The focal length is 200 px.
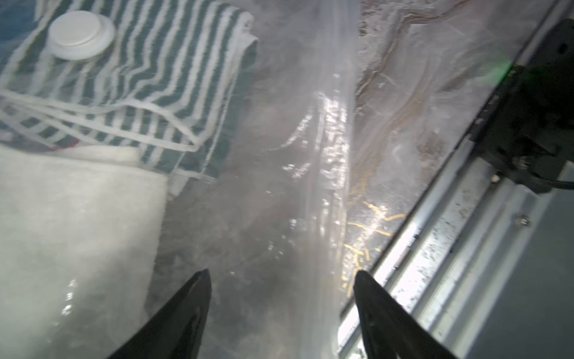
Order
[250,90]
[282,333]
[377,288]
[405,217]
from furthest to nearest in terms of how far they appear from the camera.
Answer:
1. [250,90]
2. [405,217]
3. [282,333]
4. [377,288]

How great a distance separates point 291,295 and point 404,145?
0.17m

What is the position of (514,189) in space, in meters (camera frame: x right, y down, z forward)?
(0.222, 0.016, 0.193)

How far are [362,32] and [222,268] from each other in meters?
0.28

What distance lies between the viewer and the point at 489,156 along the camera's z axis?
0.644 ft

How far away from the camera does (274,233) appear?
0.609 ft

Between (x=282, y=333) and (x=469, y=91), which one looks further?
(x=469, y=91)

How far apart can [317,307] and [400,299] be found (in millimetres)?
72

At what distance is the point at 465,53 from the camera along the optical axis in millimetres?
227

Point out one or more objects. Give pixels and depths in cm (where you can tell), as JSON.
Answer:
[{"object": "vacuum bag", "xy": [279, 139], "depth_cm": 20.4}, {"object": "white folded towel", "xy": [77, 217]}]

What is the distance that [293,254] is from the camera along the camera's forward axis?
0.596 ft

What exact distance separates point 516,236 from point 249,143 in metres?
0.26

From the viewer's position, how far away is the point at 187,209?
190 millimetres

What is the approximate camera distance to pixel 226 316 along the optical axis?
0.562 ft

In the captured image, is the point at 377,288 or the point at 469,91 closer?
the point at 377,288

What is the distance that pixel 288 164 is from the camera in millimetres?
199

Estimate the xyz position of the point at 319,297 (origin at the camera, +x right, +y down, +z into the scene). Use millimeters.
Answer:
(31, 102, 174)

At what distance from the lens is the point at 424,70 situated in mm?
223
